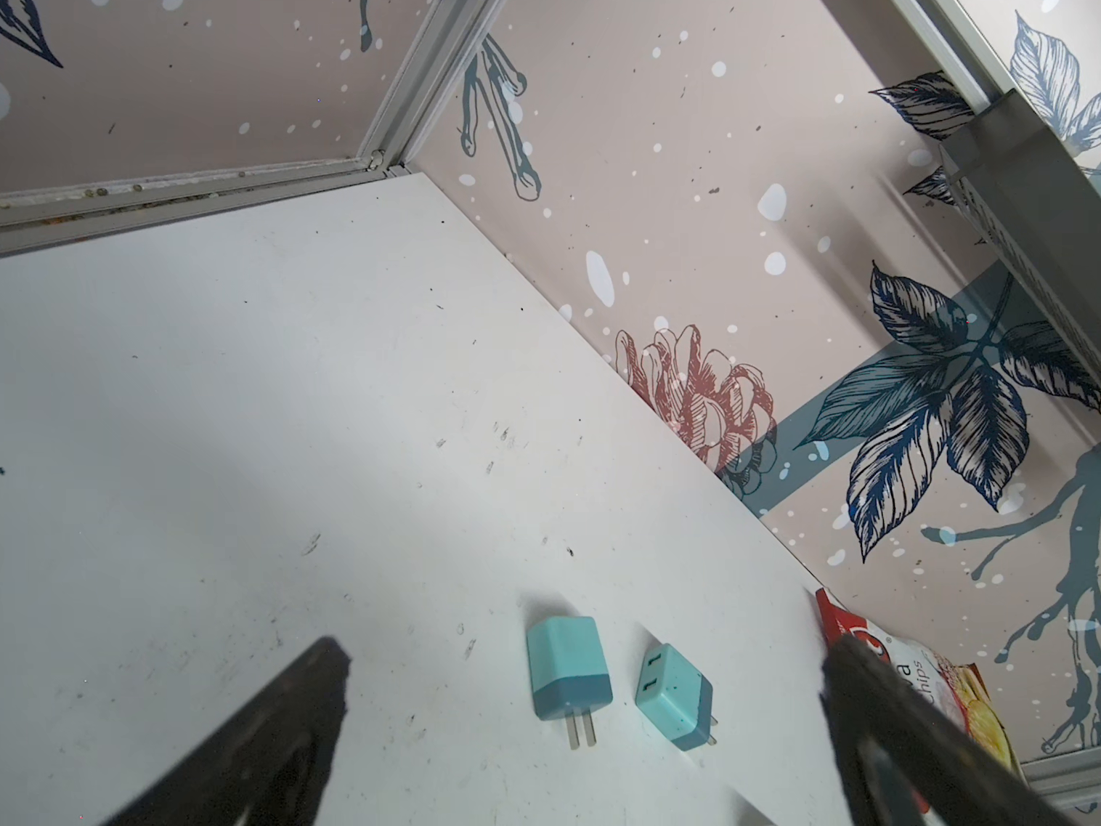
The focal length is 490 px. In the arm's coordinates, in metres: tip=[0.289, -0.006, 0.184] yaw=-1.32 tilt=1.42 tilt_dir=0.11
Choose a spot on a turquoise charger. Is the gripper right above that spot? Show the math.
Turquoise charger: pixel (570, 667)
Going straight down, the gripper lands: below the picture
Offset right in the picture ≈ 0.124 m
Offset up in the picture ≈ 0.079 m
Picture right, in the arm's axes = (cos(yaw), sin(yaw)) = (cos(-1.32), sin(-1.32)) = (0.248, -0.969)
Picture up, in the arm's axes = (-sin(yaw), cos(yaw)) = (0.969, 0.248)
Move = offset right × picture right + offset up × picture up = 0.124 × (0.248, -0.969) + 0.079 × (0.969, 0.248) = (0.107, -0.101) m
Goal = tip + move = (0.289, -0.006) + (0.107, -0.101) = (0.396, -0.107) m
Length of the move = √(0.107² + (-0.101)²) = 0.147 m
Lined up (within 0.02 m)? 0.147 ≥ 0.02, so no
